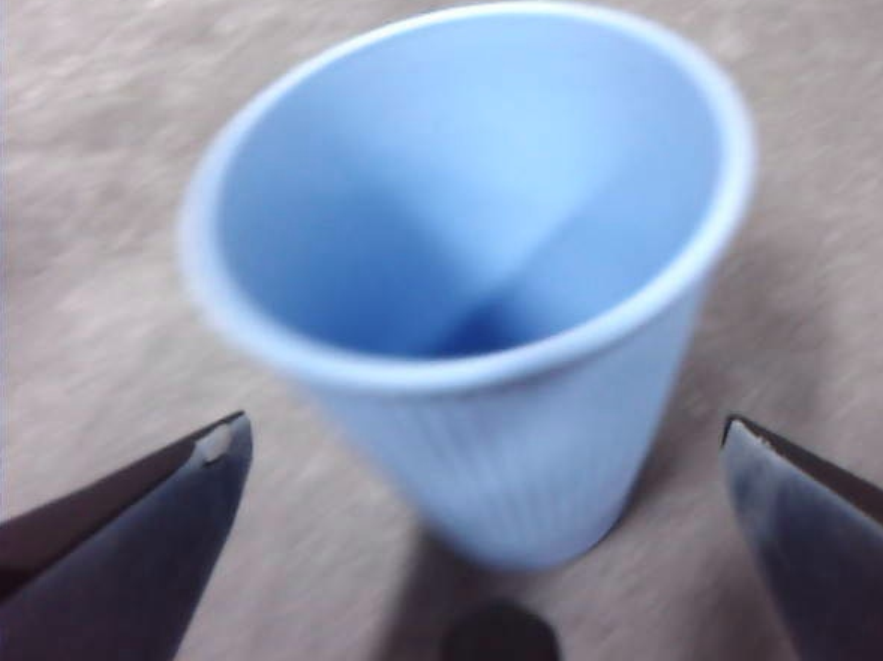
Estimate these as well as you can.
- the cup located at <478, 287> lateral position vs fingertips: left: 0.1 inches
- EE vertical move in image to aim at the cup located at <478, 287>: up
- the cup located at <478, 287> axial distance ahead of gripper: 1.9 inches
